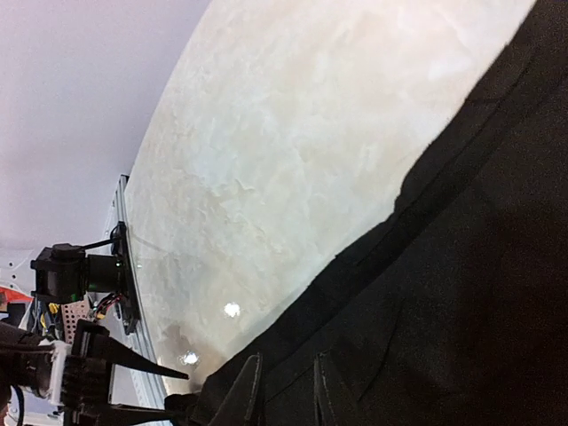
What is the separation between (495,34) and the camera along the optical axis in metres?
0.102

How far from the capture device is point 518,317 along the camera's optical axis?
3.04 inches

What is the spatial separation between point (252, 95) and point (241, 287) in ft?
0.502

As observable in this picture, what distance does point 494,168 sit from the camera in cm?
9.2

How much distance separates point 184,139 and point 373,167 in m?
0.253

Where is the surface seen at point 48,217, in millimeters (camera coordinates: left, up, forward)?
(544, -14, 548)

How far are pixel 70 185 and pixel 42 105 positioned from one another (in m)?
0.193

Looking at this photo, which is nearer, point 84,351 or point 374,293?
point 374,293

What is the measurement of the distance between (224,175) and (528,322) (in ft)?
0.757

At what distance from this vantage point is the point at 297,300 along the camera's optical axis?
16.2cm

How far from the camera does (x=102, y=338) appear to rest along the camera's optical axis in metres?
0.200

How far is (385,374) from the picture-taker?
0.113m

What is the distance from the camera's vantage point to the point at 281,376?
16.9cm

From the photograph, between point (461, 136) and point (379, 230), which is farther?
point (379, 230)

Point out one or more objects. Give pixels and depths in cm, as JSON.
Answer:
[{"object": "black cloth", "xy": [461, 266], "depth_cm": 9.8}]

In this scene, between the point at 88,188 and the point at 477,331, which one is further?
the point at 88,188

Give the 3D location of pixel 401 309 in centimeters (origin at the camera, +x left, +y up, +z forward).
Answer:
(-4.8, -4.0, 11.4)

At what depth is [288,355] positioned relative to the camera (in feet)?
0.543
